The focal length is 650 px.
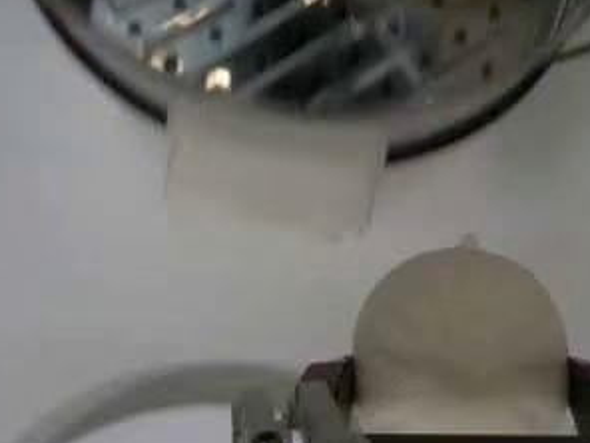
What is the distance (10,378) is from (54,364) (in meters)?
0.03

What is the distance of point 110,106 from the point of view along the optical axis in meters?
0.48

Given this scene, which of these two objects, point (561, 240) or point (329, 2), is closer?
point (329, 2)

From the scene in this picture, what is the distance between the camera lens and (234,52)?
33.0 cm

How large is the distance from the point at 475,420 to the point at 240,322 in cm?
25.6

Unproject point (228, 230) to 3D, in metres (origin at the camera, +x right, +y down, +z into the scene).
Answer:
(-0.042, 0.006, 0.462)

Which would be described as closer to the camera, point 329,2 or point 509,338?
point 509,338

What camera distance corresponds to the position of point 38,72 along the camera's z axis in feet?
1.59

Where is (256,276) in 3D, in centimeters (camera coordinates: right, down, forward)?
(-2.4, 3.7, 45.6)

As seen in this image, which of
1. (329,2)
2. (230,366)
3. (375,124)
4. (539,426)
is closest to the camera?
(539,426)

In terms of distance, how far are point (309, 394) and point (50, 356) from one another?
1.001 ft

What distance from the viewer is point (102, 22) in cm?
33.1

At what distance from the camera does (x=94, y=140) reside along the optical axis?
474 mm

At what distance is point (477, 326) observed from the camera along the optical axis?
21.9 centimetres

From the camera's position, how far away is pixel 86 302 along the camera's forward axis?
17.81 inches

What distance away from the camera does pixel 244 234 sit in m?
0.46

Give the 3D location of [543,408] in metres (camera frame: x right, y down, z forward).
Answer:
(0.085, 0.064, 0.212)

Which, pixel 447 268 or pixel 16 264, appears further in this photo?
pixel 16 264

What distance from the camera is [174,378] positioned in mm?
443

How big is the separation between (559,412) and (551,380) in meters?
0.01

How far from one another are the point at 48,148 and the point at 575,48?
395 millimetres

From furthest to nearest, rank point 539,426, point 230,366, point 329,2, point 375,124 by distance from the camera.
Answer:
1. point 230,366
2. point 329,2
3. point 375,124
4. point 539,426

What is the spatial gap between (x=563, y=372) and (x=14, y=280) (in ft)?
1.18
